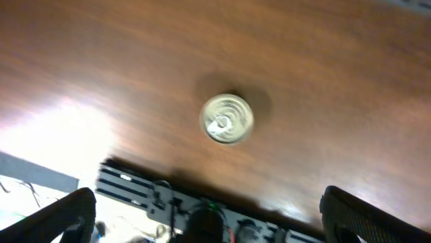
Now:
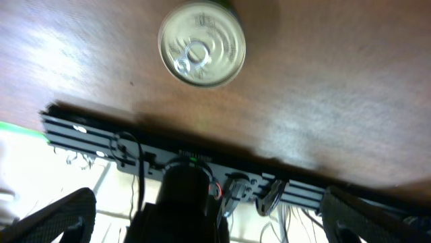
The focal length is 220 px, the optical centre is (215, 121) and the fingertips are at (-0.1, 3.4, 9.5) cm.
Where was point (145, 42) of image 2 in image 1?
[189, 115]
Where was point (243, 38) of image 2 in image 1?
[252, 114]
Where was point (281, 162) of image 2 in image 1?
[281, 214]
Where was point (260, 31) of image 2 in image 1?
[260, 112]
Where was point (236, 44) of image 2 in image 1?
[247, 117]
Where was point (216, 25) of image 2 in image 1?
[235, 106]
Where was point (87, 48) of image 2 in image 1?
[148, 119]
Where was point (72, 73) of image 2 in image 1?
[133, 136]
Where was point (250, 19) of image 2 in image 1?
[254, 105]
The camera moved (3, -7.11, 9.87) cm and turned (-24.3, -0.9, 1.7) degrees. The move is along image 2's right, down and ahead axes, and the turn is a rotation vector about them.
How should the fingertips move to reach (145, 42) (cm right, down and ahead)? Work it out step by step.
Same point in image 1: (189, 115)
Lens distortion: small
With the camera's turn undone = (189, 115) rotated by (24.3, 0.9, -1.7) degrees = (188, 15)
Parallax in x = 188 − 145 = 43 px
Pixels from centre = 188 − 215 = -27 px
Depth = (focal length × move right − pixels from centre × move ahead) ÷ parallax = (220 × 3 − (-27) × 9.87) ÷ 43 = (660 − (-266.49)) ÷ 43 = 926.49 ÷ 43 = 21.5 cm
Right of the camera ≈ -7.0 cm
Down from the camera ≈ -7.8 cm
From the fingertips = (right, down, depth) − fingertips = (-7.0, -7.8, 21.5) − (-0.1, 3.4, 9.5) = (-6.9, -11.2, 12.0) cm
If I closed now, would that point be between the fingertips? no
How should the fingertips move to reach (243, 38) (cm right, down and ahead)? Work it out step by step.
Same point in image 1: (252, 114)
Lens distortion: small
With the camera's turn undone = (252, 114) rotated by (24.3, 0.9, -1.7) degrees = (258, 12)
Parallax in y = 12 − 38 = -26 px
Pixels from centre = 12 − 121 = -109 px
Depth = (focal length × move down − pixels from centre × move ahead) ÷ parallax = (220 × (-7.11) − (-109) × 9.87) ÷ (-26) = (-1564.2 − (-1075.83)) ÷ (-26) = -488.37 ÷ (-26) = 18.8 cm
Right of the camera = (x − centre x) × depth ÷ focal length = (243 − 215) × 18.8 ÷ 220 = 2.4 cm
Down from the camera = (y − centre y) × depth ÷ focal length = (38 − 121) × 18.8 ÷ 220 = -7.1 cm
From the fingertips = (right, down, depth) − fingertips = (2.4, -7.1, 18.8) − (-0.1, 3.4, 9.5) = (2.5, -10.5, 9.3) cm
If I closed now, would that point be between the fingertips? no
